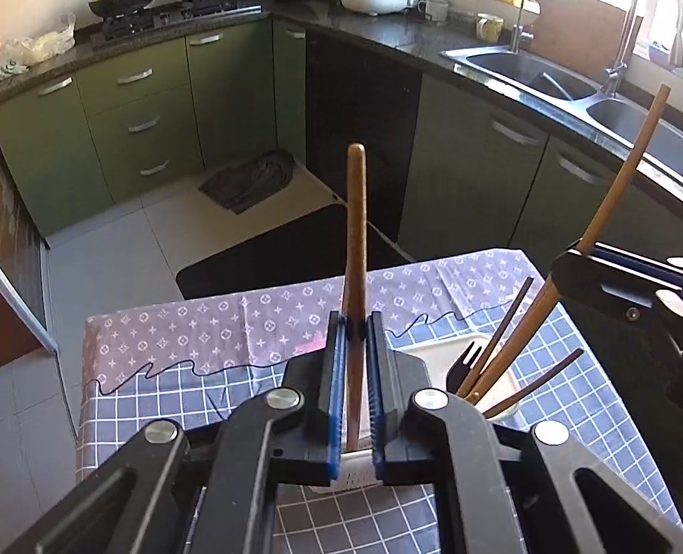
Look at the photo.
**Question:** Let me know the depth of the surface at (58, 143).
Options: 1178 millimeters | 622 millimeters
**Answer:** 1178 millimeters

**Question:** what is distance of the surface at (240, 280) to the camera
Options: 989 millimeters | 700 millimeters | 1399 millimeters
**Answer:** 1399 millimeters

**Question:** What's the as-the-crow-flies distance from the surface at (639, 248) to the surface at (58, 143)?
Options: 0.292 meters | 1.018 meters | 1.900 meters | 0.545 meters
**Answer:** 1.900 meters

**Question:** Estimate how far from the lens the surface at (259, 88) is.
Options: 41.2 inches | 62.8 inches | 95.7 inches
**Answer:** 62.8 inches

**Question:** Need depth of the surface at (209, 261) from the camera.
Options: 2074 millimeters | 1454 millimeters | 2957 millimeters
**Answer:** 1454 millimeters

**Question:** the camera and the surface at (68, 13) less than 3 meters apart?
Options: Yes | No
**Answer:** Yes

